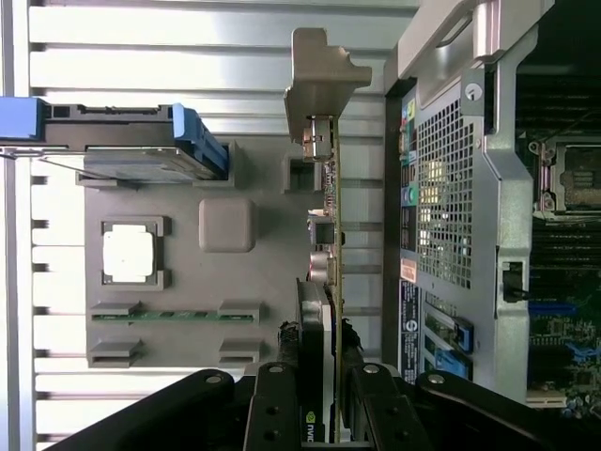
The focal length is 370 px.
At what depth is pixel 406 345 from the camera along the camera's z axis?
331mm

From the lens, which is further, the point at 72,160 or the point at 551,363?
the point at 551,363

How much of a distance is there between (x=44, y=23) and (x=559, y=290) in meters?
0.526

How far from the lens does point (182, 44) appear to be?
1.097 ft

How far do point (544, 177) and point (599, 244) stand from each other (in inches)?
3.18

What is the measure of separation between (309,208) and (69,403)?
0.954ft

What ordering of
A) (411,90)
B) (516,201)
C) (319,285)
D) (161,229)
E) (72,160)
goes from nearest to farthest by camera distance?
1. (319,285)
2. (516,201)
3. (72,160)
4. (411,90)
5. (161,229)

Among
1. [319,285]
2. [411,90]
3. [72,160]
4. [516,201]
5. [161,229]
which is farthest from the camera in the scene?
[161,229]

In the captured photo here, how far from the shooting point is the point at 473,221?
0.200 meters

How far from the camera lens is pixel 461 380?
10.1 cm

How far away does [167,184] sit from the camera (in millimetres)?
332

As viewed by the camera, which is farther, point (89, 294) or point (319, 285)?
point (89, 294)

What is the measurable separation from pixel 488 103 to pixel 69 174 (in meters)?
0.342

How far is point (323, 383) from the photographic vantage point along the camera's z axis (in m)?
0.129

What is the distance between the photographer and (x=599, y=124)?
32.6cm

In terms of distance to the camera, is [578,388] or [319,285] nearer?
[319,285]

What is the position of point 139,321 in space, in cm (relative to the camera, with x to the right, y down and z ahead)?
(-14.6, 8.4, 33.4)

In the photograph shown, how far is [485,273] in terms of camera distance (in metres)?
0.186

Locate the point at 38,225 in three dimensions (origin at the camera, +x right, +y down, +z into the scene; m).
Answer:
(-0.240, -0.004, 0.337)

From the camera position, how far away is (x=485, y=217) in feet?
0.615

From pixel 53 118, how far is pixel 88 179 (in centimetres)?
11.9

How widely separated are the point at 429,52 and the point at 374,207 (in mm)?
142

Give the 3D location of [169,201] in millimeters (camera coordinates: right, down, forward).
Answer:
(-117, -25, 332)
